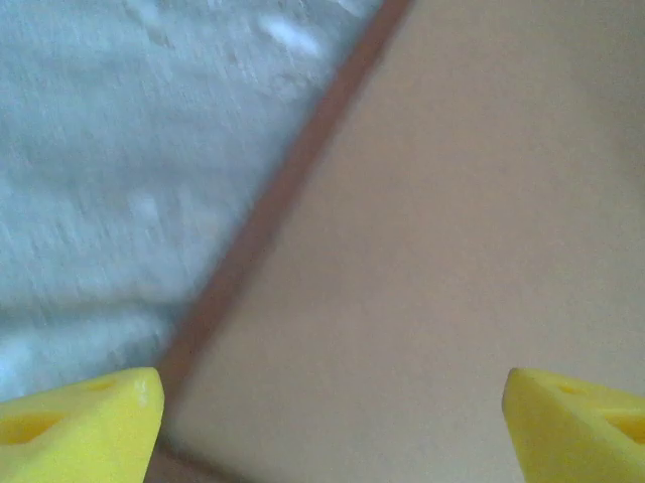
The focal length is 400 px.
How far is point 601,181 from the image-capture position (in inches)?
9.83

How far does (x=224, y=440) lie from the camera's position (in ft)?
0.53

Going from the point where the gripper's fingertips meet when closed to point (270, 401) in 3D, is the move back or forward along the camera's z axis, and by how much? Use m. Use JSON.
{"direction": "forward", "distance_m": 0.077}

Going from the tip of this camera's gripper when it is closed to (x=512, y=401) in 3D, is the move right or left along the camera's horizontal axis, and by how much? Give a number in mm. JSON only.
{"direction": "right", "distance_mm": 41}

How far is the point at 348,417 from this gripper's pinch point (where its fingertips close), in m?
0.10

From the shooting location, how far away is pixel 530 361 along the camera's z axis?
0.20 metres

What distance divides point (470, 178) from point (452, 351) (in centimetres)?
9.5

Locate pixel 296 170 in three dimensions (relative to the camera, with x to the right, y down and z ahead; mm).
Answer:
(-15, -35, 191)

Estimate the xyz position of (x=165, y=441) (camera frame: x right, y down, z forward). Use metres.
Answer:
(-0.064, 0.079, 0.156)

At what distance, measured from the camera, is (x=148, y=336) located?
0.526 ft

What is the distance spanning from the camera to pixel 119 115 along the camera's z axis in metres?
0.17

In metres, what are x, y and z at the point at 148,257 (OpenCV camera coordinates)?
(-0.075, 0.006, 0.165)

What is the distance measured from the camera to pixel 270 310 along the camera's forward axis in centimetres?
17.7

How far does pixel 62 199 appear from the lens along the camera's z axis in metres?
0.16

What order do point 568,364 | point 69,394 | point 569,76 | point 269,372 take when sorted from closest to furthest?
point 69,394 → point 269,372 → point 568,364 → point 569,76

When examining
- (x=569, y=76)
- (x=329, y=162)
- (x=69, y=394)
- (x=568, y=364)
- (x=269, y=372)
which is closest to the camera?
(x=69, y=394)

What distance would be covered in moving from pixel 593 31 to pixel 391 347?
26.6 cm

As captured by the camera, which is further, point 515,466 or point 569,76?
point 569,76

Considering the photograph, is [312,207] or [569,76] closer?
[312,207]

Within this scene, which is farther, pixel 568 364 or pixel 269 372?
pixel 568 364

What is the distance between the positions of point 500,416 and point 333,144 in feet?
0.54

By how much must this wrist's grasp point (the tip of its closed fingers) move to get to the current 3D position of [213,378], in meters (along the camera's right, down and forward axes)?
(-0.049, 0.022, 0.072)

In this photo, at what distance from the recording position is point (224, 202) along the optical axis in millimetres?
178

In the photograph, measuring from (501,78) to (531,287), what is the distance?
5.03 inches

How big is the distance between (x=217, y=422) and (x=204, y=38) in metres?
0.17

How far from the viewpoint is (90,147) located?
165 millimetres

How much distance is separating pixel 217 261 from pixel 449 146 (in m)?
0.14
